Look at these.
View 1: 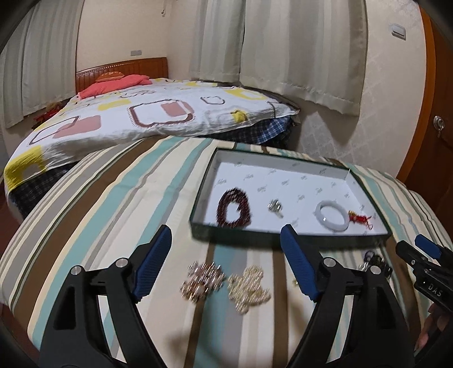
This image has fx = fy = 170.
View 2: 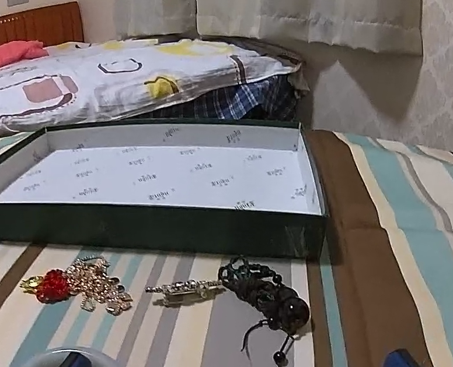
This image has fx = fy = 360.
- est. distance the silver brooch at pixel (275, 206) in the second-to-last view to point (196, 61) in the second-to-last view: 66.8 inches.
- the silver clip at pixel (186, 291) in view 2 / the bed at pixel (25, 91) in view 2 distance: 30.8 inches.
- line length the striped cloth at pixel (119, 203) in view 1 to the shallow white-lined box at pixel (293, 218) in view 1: 11.3 inches.
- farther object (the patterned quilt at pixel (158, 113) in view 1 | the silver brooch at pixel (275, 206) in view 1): The patterned quilt.
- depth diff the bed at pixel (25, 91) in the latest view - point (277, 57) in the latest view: -12.7 inches.
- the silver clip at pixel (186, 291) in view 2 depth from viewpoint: 7.8 inches.
